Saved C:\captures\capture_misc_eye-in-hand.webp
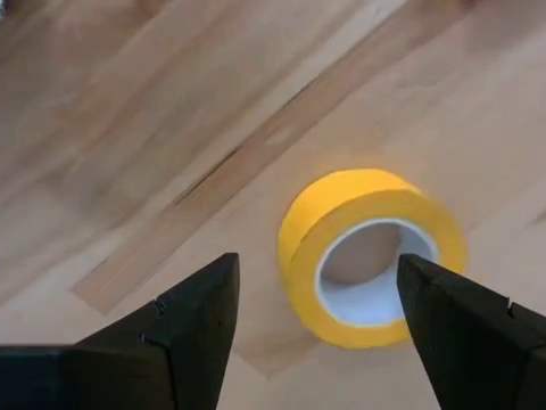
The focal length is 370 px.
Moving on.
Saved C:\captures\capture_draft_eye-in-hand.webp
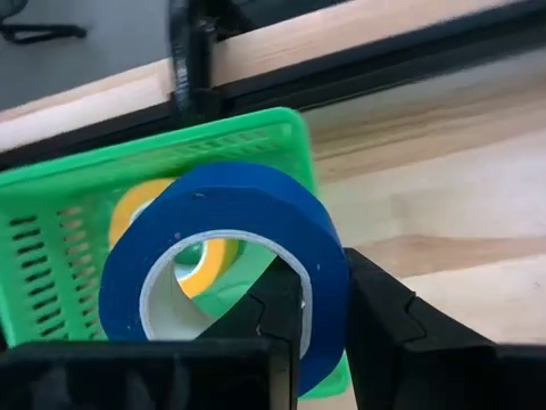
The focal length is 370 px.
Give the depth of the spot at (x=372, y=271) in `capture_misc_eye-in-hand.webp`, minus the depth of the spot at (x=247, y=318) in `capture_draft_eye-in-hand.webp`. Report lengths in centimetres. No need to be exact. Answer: 8
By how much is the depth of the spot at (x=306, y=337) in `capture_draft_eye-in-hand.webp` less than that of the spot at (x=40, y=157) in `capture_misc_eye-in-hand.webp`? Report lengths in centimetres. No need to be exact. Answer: 4
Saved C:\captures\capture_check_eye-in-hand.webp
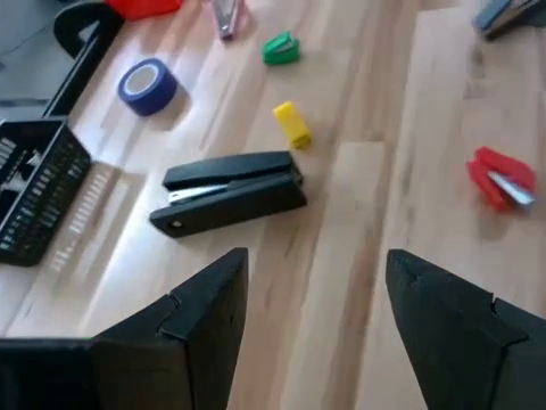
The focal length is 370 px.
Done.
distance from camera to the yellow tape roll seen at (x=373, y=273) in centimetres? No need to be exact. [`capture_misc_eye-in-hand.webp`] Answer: 15
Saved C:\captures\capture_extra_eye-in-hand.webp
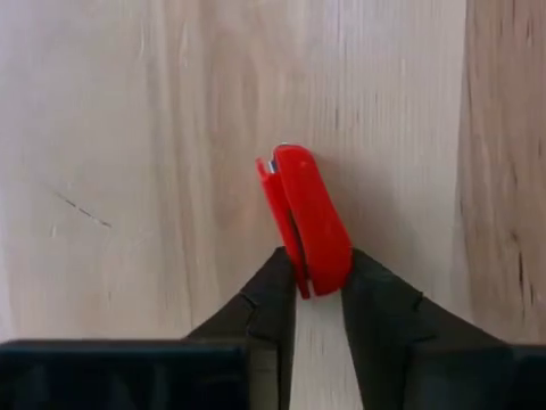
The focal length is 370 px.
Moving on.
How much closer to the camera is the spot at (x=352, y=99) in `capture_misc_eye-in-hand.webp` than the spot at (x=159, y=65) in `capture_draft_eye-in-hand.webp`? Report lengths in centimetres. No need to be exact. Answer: 6
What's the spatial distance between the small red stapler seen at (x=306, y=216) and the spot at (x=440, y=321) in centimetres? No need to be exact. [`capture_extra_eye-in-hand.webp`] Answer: 4
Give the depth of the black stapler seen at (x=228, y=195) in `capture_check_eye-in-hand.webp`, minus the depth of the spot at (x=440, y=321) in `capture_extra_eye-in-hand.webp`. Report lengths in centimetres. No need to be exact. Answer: 21
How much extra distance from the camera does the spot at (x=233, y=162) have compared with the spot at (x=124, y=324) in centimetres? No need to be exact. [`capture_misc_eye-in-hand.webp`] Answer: 7
